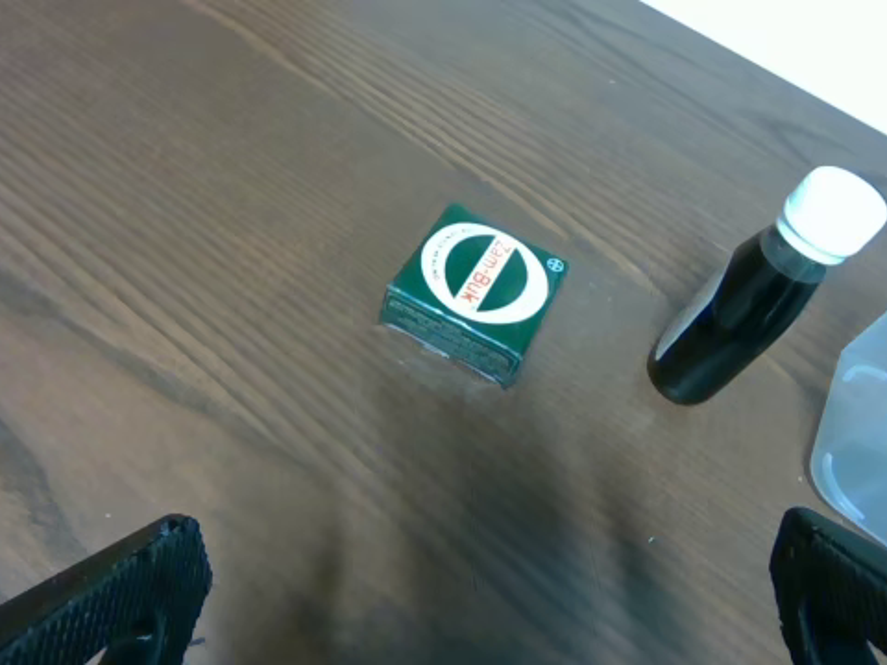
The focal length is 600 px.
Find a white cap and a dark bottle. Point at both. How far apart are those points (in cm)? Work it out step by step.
White cap: at (834, 215), depth ≈ 20.2 cm
Dark bottle: at (749, 303), depth ≈ 23.1 cm
Gap across the image ≈ 3.3 cm
Depth gap = 23.1 − 20.2 = 2.9 cm
Straight-line distance = √(gap across the image² + depth gap²) = √(3.3² + 2.9²) = 4.4 cm
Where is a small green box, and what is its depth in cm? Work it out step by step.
Location: (473, 287)
Opposite edges: (410, 259), (538, 325)
Apparent span = √((538 − 410)² + (325 − 259)²) = 144 px
Real span ≈ 6.0 cm
Distance = focal length × real span / apparent span = 600 × 6.0 / 144 = 25.0 cm
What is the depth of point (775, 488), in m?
0.263
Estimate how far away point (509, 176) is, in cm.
34.4
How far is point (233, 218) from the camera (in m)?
0.273
